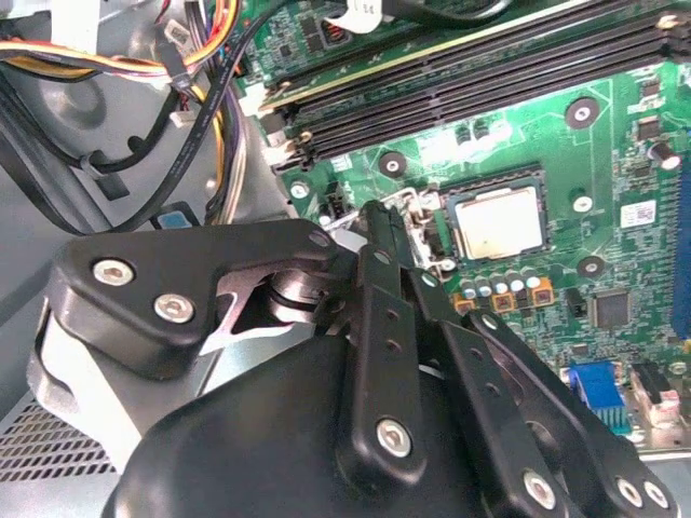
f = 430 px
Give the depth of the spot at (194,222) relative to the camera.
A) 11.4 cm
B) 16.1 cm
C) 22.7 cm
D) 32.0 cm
C

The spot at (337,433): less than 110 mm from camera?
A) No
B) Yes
B

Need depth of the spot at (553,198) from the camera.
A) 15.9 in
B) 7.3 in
B

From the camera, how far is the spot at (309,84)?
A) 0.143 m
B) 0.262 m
A

